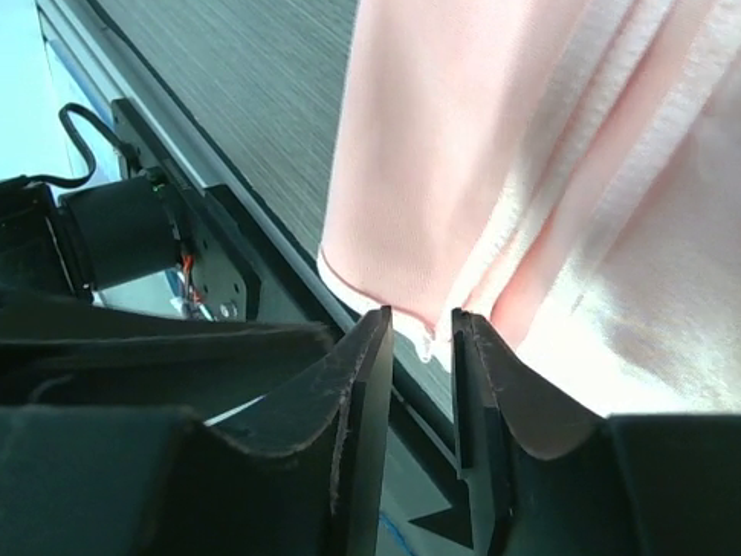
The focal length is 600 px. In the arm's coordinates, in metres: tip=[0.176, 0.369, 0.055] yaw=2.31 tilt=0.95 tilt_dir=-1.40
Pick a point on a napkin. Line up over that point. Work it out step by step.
Napkin: pixel (676, 118)
Where the gripper would land: (507, 289)
Error right in the picture: about 0.040 m
Error up in the picture: about 0.054 m
Picture right, in the arm's axes = (cos(yaw), sin(yaw)) = (cos(2.31), sin(2.31)) = (-0.674, 0.739)
Picture up, in the arm's axes = (-sin(yaw), cos(yaw)) = (-0.739, -0.674)
Move = error right * picture right + error up * picture up = 0.040 * (-0.674, 0.739) + 0.054 * (-0.739, -0.674) = (-0.067, -0.007) m
Target = tip + move = (0.176, 0.369) + (-0.067, -0.007) = (0.109, 0.362) m
Length of the move = sqrt((-0.067)^2 + (-0.007)^2) = 0.067 m
Lined up to begin with (within 0.02 m)? 0.067 >= 0.02, so no
